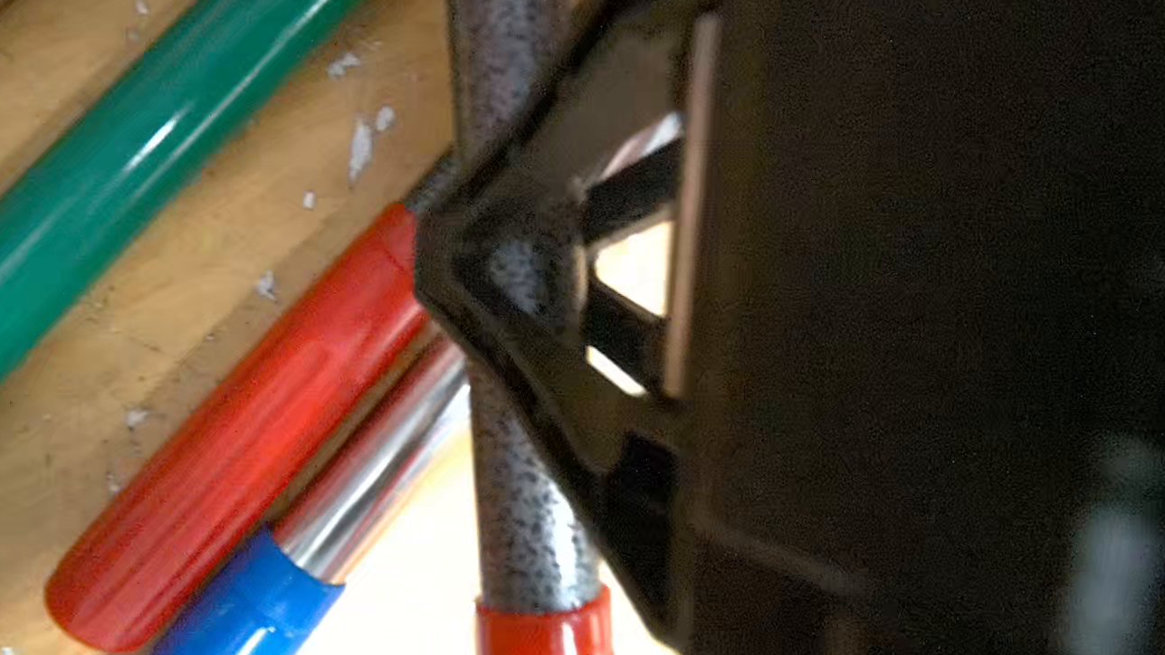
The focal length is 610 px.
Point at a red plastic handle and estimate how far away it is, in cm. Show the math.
Position in the image: (160, 538)
Edges: (210, 397), (296, 473)
Apparent size = √((296 - 210)² + (473 - 397)²) = 115 px
Real size ≈ 2.5 cm
Distance = focal length × real size / apparent size = 610 × 2.5 / 115 = 13.3 cm
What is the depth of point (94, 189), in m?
0.13
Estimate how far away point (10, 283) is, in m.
0.13
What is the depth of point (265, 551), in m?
0.14
